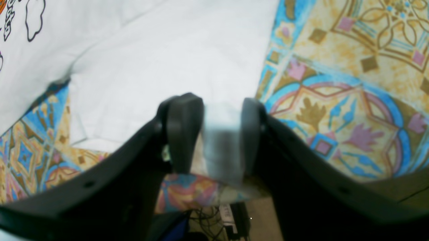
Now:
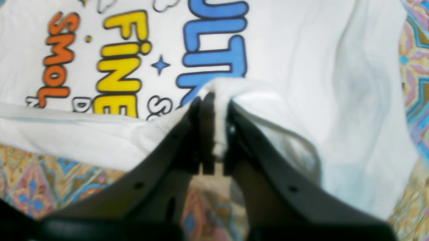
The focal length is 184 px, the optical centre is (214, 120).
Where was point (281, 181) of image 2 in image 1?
on the gripper
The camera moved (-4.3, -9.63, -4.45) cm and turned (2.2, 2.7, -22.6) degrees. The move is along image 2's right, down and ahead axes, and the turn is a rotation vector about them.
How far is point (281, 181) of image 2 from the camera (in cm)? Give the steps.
Same point in image 1: it moves with the camera, so can't triangulate
Estimated depth ~ 6.0 cm
